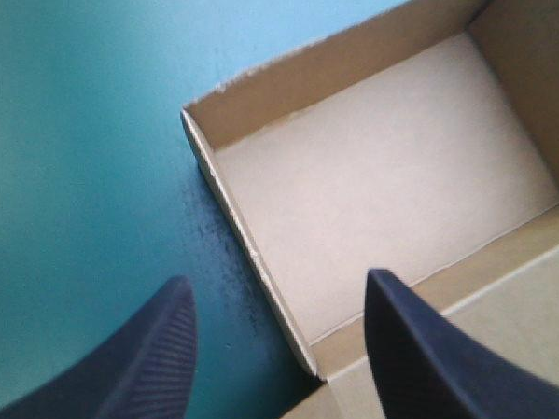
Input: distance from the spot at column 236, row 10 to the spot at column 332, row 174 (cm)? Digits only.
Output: 17.8
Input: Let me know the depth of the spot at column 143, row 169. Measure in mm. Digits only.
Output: 395
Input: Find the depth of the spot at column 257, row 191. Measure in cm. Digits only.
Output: 39.7
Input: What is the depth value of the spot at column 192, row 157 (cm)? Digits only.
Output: 39.9
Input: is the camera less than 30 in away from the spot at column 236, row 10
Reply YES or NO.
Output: YES.
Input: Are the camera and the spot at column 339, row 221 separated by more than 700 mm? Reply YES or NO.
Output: NO.
